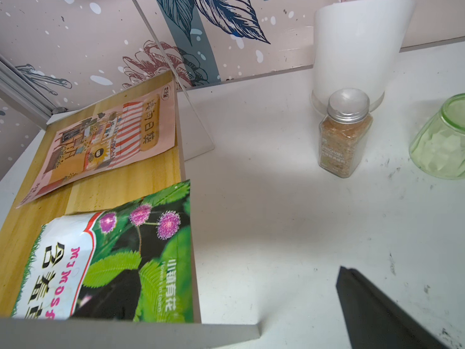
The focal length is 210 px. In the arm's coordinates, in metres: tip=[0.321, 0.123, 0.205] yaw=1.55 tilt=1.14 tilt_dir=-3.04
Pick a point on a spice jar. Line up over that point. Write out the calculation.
Spice jar: at (346, 123)
Where the gripper would land: (281, 313)
Gap right in the image ≈ 0.101 m
Gap up in the image ≈ 0.157 m
Image right, in the arm's axes = (cos(yaw), sin(yaw)) = (cos(1.55), sin(1.55)) = (0.021, 1.000)
Image up, in the arm's axes = (-sin(yaw), cos(yaw)) = (-1.000, 0.021)
Move = gap right × image right + gap up × image up = 0.101 × (0.021, 1.000) + 0.157 × (-1.000, 0.021) = (-0.155, 0.104) m
New position = tip + move = (0.321, 0.123) + (-0.155, 0.104) = (0.166, 0.227) m
Distance to move = √((-0.155)² + 0.104²) = 0.187 m
Lined up before the move (within 0.02 m)? 0.187 ≥ 0.02, so no
